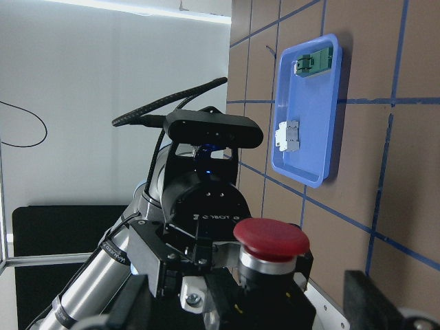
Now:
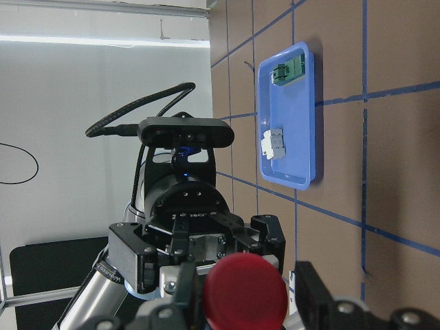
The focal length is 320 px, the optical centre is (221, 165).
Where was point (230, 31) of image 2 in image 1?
[254, 11]
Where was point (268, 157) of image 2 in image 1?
[281, 149]
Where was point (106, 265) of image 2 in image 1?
[112, 245]
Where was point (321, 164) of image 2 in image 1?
[336, 164]
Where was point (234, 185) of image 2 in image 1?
[242, 171]
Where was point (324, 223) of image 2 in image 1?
[332, 223]
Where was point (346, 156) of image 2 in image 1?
[364, 160]
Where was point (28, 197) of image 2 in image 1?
[34, 160]
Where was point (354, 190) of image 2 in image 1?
[368, 196]
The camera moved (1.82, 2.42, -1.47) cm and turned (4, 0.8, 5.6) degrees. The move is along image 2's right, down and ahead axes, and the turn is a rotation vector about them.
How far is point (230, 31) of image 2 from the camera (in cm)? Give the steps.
In image 1: (254, 11)
Lens distortion: small
With the camera's turn undone = (254, 11) rotated by (-4, -0.8, -5.6) degrees = (235, 36)
Parallax in x = 235 − 230 = 5 px, too small to triangulate
Estimated depth ≈ 116.8 cm
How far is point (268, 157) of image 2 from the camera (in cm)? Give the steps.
In image 1: (281, 149)
Lens distortion: small
With the camera's turn undone = (281, 149) rotated by (-4, -0.8, -5.6) degrees = (276, 166)
Parallax in y = 166 − 157 = 9 px, too small to triangulate
Estimated depth ≈ 86.9 cm
